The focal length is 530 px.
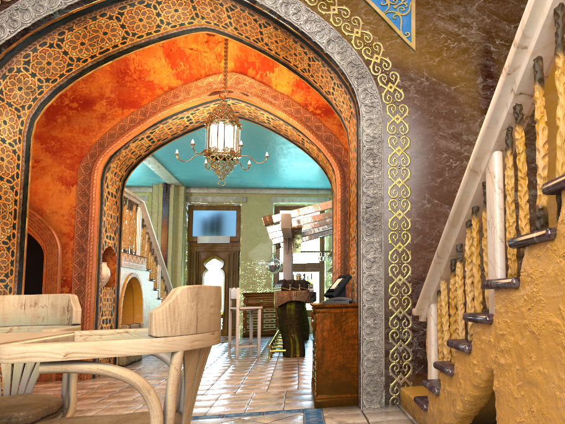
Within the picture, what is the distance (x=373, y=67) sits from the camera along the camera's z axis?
5701 mm

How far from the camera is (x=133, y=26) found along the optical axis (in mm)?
6489

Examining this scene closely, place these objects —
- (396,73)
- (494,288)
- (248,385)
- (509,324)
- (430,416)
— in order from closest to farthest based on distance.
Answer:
(509,324), (494,288), (430,416), (396,73), (248,385)

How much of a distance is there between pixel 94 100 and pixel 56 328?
7.01 meters

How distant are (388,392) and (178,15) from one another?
482 cm

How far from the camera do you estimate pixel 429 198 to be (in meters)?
5.46

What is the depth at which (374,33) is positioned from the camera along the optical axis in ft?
18.9

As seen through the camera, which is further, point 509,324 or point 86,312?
point 86,312

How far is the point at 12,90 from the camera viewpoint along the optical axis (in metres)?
6.24

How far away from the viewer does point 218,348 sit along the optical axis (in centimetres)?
1236

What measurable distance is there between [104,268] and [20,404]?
6.63 metres

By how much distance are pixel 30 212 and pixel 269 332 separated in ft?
26.9

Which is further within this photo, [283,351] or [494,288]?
[283,351]

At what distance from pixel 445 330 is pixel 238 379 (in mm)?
4396

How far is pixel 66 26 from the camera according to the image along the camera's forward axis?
6.01m

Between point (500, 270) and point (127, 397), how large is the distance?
5199 millimetres

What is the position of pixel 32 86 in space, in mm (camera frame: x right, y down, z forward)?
(-2600, -1307, 6461)

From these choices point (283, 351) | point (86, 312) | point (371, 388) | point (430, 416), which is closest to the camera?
point (430, 416)

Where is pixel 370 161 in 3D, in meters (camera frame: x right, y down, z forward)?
(0.88, -0.52, 5.43)

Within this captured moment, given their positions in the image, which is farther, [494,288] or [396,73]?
[396,73]

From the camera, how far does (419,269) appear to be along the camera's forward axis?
5346 mm

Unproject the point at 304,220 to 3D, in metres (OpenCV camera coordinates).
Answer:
(0.45, 0.17, 11.26)

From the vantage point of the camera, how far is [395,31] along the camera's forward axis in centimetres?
575
